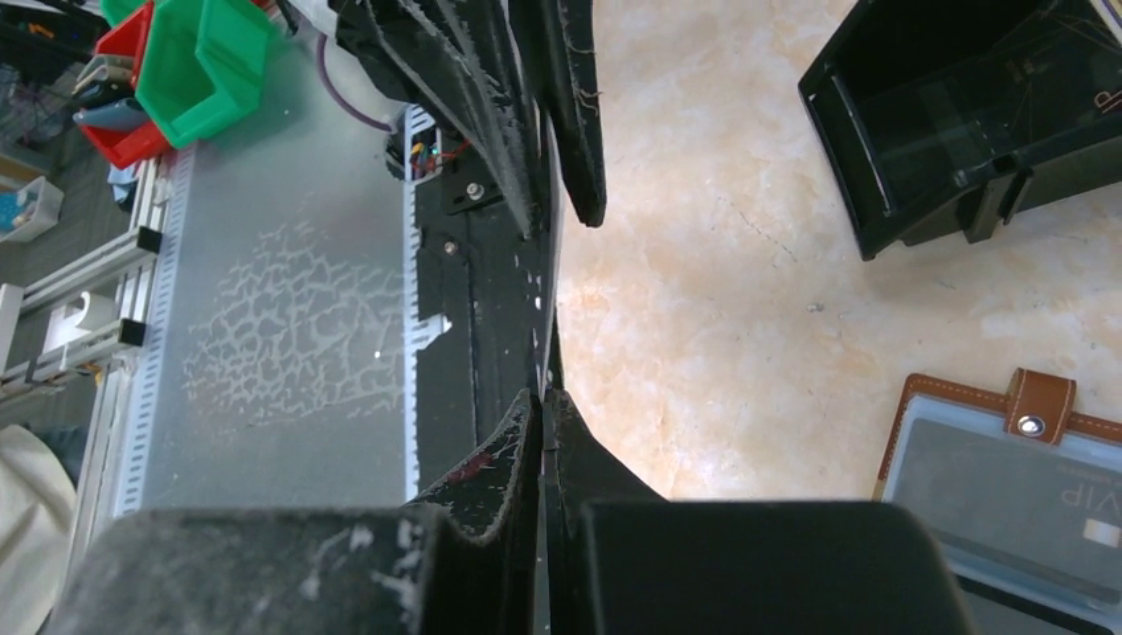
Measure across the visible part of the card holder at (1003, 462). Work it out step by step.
Actual size ≈ 9.8 cm
Edge pixels: (989, 583), (1052, 375)
Size in the image = √((1052 - 989)² + (583 - 375)²) = 217 px
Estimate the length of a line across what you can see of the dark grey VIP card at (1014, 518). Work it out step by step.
Actual size ≈ 5.4 cm
Edge pixels: (1000, 563), (1038, 449)
Size in the image = √((1038 - 1000)² + (563 - 449)²) = 120 px
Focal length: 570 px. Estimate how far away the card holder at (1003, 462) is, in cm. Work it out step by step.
Distance = focal length × actual size / size in the image = 570 × 9.8 / 217 = 25.7 cm
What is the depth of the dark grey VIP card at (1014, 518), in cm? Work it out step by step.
Distance = focal length × actual size / size in the image = 570 × 5.4 / 120 = 25.6 cm
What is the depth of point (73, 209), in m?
2.659
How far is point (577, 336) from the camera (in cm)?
39.7
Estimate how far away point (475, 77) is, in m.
0.114
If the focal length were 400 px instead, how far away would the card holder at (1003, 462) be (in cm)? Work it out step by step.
Distance = focal length × actual size / size in the image = 400 × 9.8 / 217 = 18.1 cm
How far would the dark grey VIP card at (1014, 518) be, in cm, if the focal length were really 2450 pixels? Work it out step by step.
Distance = focal length × actual size / size in the image = 2450 × 5.4 / 120 = 110.2 cm
